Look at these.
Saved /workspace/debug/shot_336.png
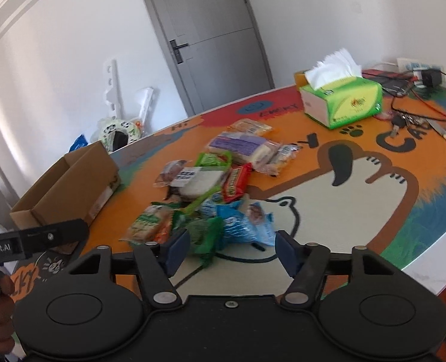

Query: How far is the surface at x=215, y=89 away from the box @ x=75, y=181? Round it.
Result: 72 in.
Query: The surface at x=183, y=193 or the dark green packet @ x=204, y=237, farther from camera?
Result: The surface at x=183, y=193.
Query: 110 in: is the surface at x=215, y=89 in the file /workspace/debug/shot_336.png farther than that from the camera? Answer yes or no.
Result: No.
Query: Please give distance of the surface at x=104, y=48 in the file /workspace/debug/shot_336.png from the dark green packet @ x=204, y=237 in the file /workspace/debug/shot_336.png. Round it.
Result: 82 in.
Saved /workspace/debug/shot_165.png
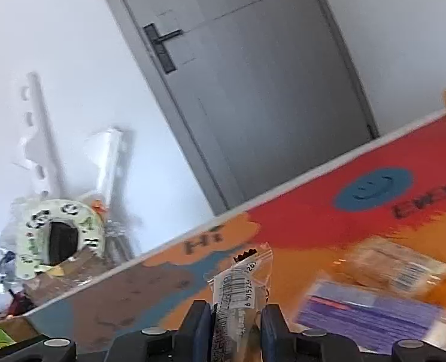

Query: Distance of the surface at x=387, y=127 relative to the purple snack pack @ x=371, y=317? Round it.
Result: 69 in.
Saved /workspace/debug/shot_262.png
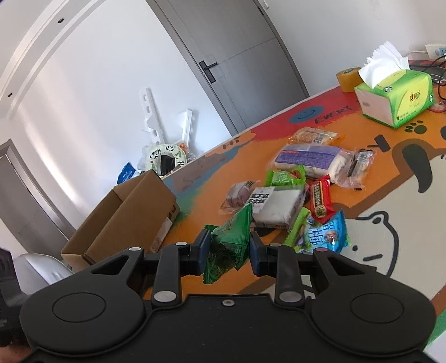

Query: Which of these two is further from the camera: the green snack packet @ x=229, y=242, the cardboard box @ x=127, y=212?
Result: The cardboard box.
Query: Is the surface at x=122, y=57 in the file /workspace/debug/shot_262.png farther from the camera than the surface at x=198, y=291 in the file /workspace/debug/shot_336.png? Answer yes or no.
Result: Yes.
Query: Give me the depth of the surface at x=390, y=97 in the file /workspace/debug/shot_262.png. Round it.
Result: 9 in.
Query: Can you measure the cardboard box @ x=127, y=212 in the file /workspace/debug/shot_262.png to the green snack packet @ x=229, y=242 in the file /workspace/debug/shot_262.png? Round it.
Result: 9 in.
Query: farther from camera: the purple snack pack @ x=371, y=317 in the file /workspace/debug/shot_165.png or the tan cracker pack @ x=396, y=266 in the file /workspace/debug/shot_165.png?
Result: The tan cracker pack.
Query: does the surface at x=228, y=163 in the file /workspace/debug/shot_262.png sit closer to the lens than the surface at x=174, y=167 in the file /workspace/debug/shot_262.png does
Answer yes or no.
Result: Yes.
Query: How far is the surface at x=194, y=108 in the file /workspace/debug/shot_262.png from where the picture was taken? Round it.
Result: 74 in.
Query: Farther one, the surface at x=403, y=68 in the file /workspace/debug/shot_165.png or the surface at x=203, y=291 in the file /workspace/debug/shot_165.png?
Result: The surface at x=403, y=68 in the file /workspace/debug/shot_165.png.
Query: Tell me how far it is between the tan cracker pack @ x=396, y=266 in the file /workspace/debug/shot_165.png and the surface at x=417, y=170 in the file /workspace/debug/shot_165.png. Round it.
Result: 8 in.
